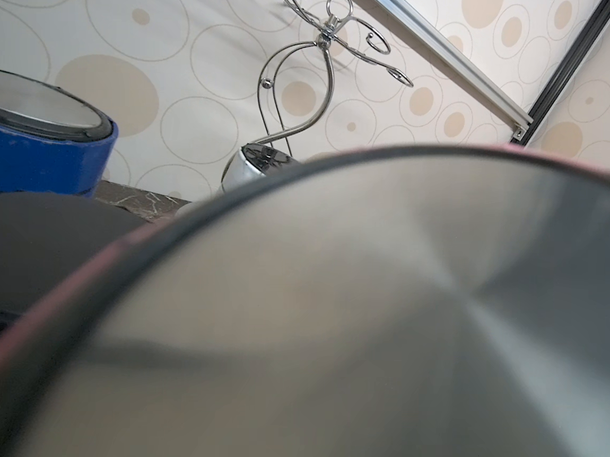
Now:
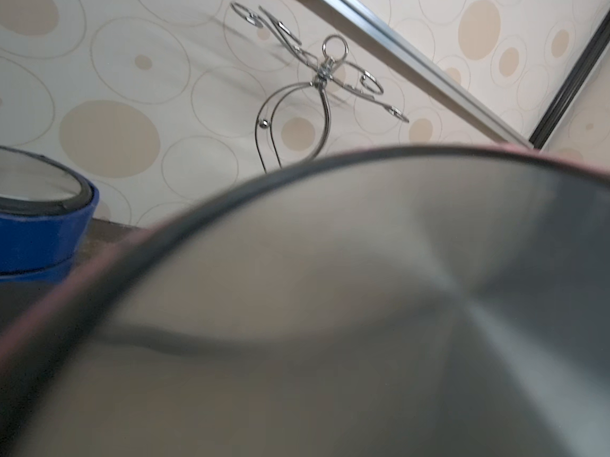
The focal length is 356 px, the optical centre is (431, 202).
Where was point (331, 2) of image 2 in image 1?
out of view
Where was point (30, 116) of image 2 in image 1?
[25, 68]
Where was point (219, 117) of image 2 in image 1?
[219, 78]
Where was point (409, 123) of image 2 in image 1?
[411, 89]
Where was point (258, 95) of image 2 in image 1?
[258, 56]
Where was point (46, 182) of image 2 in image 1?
[67, 110]
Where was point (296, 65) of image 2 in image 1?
[298, 25]
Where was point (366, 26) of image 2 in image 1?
out of view
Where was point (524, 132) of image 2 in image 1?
[524, 105]
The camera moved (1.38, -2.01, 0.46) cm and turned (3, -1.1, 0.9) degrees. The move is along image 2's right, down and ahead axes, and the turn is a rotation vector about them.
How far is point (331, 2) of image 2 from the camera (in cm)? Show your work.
Match in image 1: out of view, so can't triangulate
Depth by eye ≈ 52.2 cm
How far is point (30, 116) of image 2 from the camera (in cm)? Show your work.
Match in image 1: (25, 68)
Lens distortion: small, but non-square pixels can throw off triangulation
Depth by eye ≈ 43.7 cm
